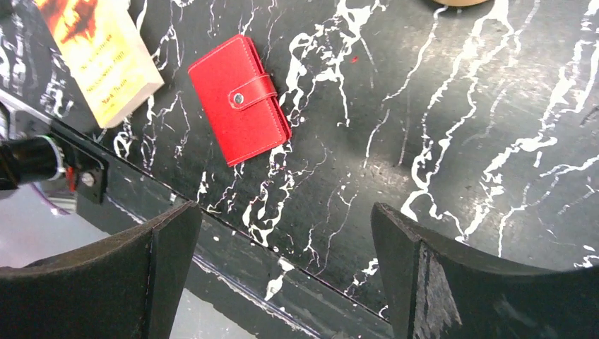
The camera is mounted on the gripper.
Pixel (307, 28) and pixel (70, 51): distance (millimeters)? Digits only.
297
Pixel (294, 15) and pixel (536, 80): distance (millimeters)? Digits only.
192
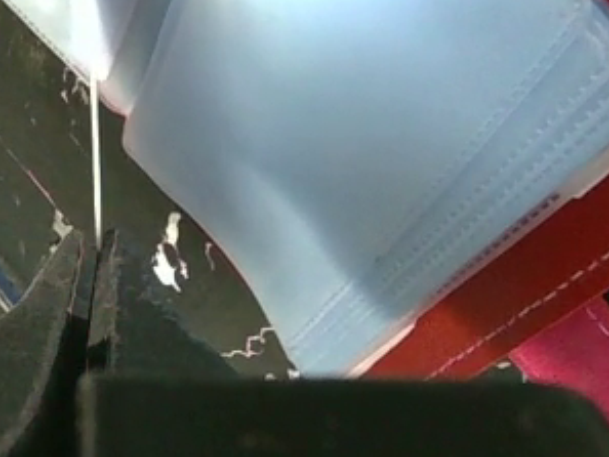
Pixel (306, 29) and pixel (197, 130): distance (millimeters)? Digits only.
39
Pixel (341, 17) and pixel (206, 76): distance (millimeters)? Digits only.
36
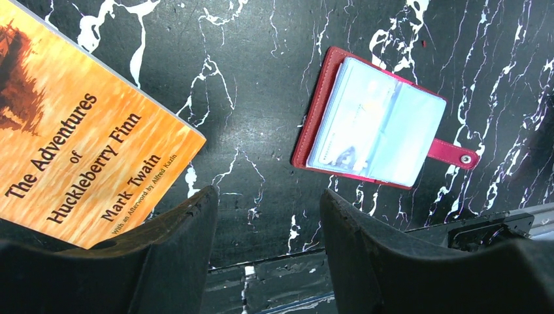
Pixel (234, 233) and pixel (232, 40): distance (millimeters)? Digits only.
157
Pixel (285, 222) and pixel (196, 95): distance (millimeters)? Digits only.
141
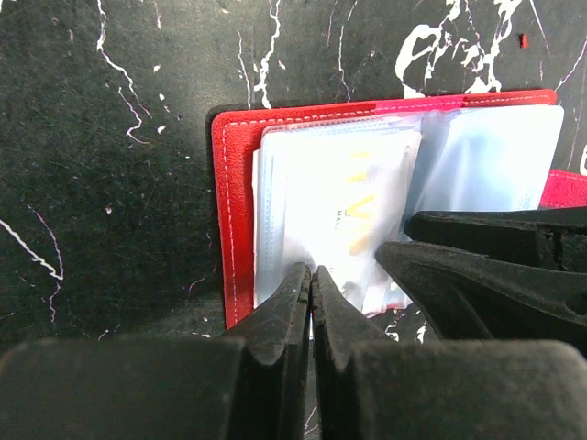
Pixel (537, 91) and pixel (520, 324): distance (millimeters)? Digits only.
115
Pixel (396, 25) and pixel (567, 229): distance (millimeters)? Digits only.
89
